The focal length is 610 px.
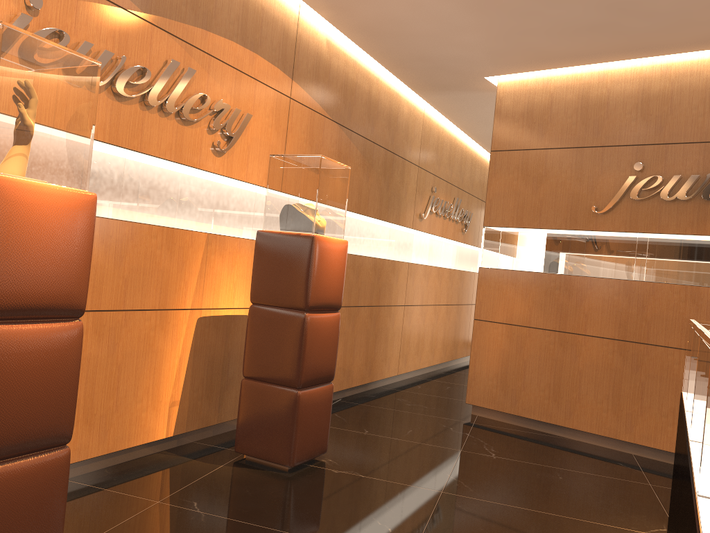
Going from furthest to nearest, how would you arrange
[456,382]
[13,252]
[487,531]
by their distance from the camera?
[456,382] > [487,531] > [13,252]

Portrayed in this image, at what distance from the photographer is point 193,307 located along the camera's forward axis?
407 cm

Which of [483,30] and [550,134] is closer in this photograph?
[483,30]

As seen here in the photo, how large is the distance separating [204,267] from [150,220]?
0.58 m

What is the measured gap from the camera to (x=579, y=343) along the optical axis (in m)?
5.42

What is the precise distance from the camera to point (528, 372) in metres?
5.69

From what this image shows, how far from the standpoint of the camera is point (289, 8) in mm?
4736

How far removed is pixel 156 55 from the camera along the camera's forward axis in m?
3.61

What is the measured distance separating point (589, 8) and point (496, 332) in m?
2.92

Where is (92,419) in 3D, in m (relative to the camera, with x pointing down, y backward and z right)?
(0.85, -3.43, -1.46)

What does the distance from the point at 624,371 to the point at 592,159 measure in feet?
6.09

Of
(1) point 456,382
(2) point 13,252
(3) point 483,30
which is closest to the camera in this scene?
(2) point 13,252

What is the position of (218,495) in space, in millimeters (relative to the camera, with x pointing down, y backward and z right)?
(1252, -3368, -746)

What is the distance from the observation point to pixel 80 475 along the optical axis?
11.3 ft

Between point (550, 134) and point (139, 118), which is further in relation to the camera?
point (550, 134)

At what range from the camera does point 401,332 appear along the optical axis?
7313 millimetres

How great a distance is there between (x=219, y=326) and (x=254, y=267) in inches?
23.4

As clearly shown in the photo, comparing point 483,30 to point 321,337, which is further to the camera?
point 483,30

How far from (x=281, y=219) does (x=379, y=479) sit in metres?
1.77

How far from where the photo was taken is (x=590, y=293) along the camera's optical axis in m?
5.39

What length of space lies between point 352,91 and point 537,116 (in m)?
1.76

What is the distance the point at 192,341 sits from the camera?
4096 millimetres

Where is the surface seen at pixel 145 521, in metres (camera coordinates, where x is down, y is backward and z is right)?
(1.22, -2.95, -1.01)
